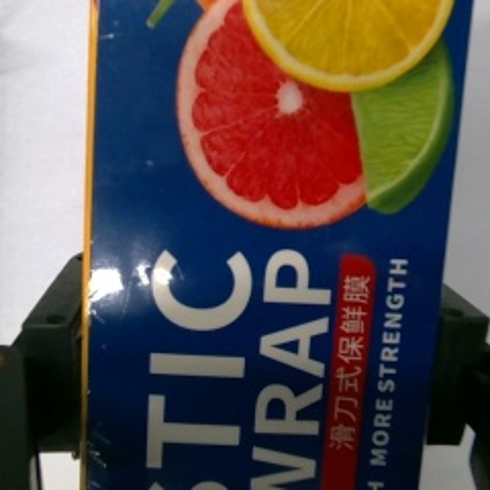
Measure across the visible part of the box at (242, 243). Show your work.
Physical span ~ 4.6 cm
Endpoints: (84, 240), (445, 248)
Apparent span = sqrt((445 - 84)**2 + (248 - 240)**2) = 361 px
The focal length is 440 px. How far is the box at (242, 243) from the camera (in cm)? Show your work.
Distance = focal length * physical span / apparent span = 440 * 4.6 / 361 = 5.6 cm
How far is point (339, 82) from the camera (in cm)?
5.3
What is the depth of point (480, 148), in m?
0.18
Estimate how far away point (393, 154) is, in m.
0.05
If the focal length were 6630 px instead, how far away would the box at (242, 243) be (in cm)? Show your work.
Distance = focal length * physical span / apparent span = 6630 * 4.6 / 361 = 84.5 cm
